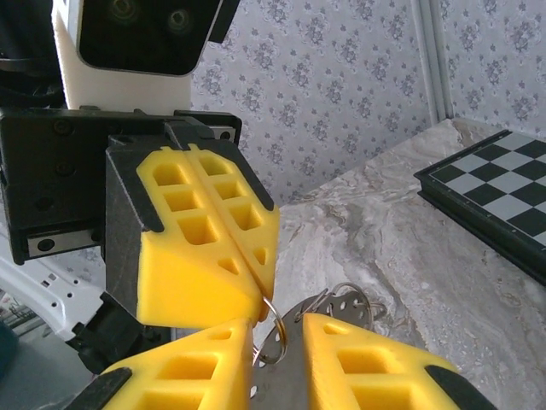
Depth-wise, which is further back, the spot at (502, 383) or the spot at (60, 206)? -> The spot at (502, 383).
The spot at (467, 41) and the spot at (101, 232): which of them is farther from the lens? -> The spot at (467, 41).
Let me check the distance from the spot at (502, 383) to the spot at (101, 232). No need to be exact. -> Roughly 38 centimetres.
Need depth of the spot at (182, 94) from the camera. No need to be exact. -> Roughly 15 centimetres.
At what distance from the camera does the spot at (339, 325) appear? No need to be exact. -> Roughly 8 centimetres.
